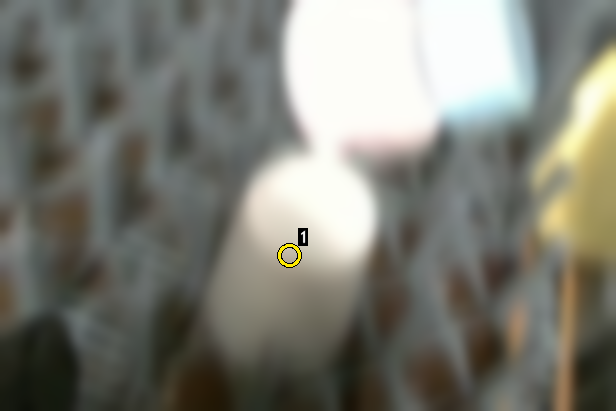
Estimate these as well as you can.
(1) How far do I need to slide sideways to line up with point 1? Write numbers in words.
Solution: left two centimetres
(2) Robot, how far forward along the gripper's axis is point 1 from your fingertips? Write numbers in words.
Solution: twelve centimetres
